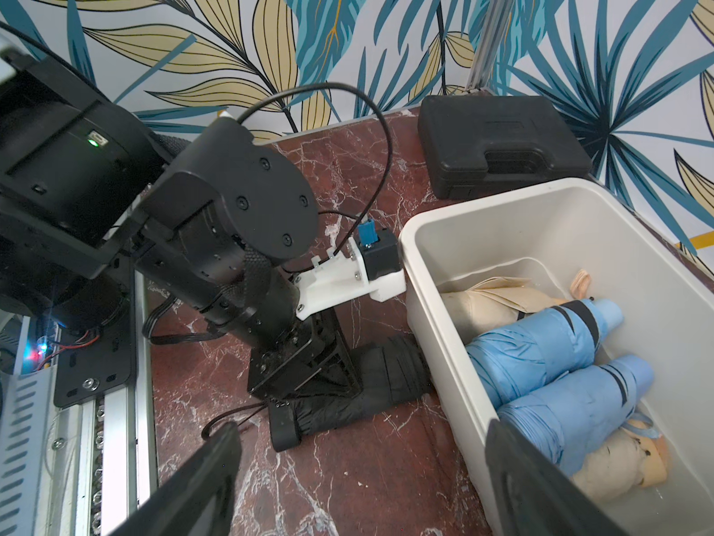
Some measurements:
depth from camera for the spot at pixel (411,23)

It's 57.3 cm away.

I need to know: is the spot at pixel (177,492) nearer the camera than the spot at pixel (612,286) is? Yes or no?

Yes

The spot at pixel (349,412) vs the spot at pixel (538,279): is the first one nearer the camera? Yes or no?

Yes

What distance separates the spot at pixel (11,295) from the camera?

That's 25.6 cm.

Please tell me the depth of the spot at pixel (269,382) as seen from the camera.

Estimated at 22.3 cm.

